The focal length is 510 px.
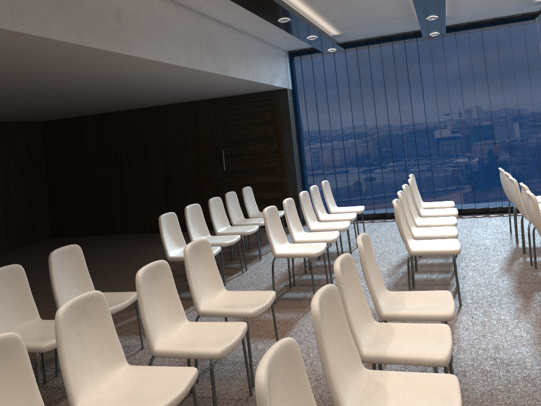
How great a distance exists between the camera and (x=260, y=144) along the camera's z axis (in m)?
9.33

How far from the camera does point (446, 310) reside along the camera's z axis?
3.14 metres

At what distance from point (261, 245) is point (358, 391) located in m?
5.63

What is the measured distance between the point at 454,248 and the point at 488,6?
429cm

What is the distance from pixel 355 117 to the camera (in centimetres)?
890

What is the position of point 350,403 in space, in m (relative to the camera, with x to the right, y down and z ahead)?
(0.33, 0.81, 2.26)

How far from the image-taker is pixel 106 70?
205 inches

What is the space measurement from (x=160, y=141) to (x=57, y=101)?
106 inches

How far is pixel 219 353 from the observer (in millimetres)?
2941

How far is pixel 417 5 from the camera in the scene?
556cm

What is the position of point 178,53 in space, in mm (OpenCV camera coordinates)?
(-980, -1580, 5326)

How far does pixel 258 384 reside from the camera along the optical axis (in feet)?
5.26

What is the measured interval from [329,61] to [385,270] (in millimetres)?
4420

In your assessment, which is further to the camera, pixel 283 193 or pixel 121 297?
pixel 283 193

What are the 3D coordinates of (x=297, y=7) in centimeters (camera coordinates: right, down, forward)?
(33, -237, 600)

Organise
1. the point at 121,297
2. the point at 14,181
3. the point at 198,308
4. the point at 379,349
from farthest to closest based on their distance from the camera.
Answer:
1. the point at 14,181
2. the point at 121,297
3. the point at 198,308
4. the point at 379,349

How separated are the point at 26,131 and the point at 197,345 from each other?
29.2ft

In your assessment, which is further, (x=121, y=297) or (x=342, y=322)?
(x=121, y=297)

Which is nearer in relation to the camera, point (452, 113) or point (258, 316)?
point (258, 316)

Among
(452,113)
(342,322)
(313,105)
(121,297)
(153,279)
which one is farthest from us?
(313,105)

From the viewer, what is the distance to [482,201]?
846 cm

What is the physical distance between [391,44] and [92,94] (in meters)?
4.95

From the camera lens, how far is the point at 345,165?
9115 millimetres
